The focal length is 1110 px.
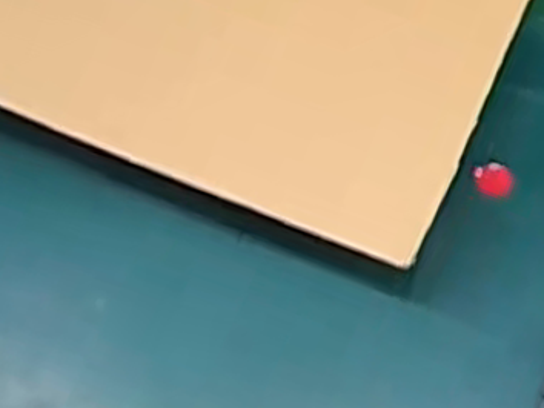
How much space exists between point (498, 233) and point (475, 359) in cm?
6.2

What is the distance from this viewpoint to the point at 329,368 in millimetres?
506

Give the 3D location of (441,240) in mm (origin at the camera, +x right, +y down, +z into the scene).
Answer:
(81, 17, 521)

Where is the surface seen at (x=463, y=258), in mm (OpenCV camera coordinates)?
(90, 26, 516)

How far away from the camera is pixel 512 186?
20.68 inches

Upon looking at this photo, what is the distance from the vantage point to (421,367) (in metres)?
0.50

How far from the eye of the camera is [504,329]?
49.9cm

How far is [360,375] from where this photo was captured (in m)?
0.50

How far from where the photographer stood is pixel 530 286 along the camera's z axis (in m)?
0.51

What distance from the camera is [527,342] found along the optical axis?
1.620 feet

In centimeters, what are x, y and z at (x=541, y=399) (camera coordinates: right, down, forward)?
(11.7, 8.5, 47.8)

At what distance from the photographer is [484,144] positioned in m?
0.53

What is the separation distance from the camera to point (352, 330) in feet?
1.67
